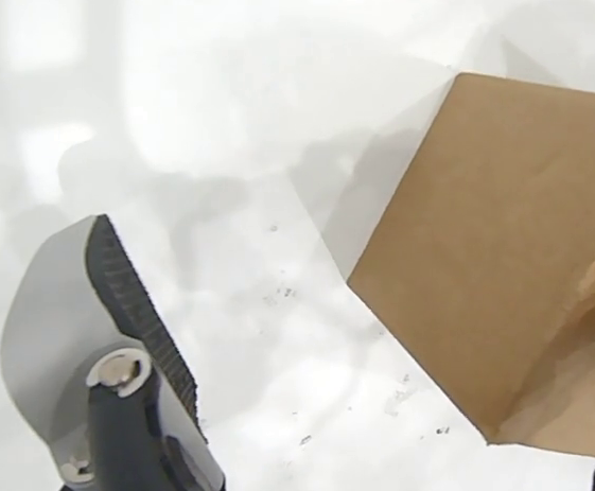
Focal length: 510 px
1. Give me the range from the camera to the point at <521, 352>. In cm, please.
10.6 cm.
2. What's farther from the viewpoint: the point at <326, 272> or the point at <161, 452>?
The point at <326, 272>.
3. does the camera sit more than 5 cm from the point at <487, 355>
Yes.
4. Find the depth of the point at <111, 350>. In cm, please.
8.6 cm.
